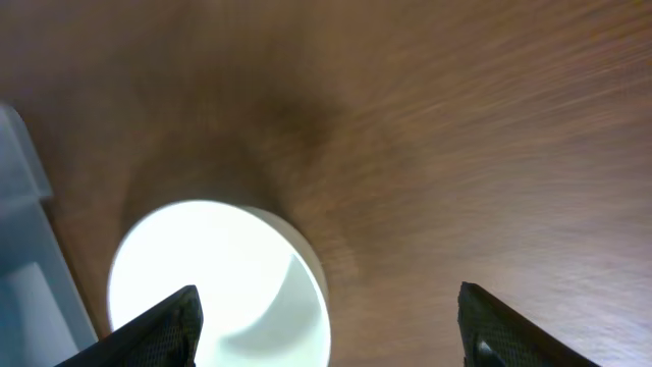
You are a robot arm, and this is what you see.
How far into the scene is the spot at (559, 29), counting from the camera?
approximately 16 cm
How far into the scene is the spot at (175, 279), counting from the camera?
approximately 20 cm
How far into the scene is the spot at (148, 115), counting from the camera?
approximately 21 cm
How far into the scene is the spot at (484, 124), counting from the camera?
approximately 17 cm
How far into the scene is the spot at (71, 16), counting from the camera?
approximately 22 cm
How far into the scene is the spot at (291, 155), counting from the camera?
approximately 19 cm
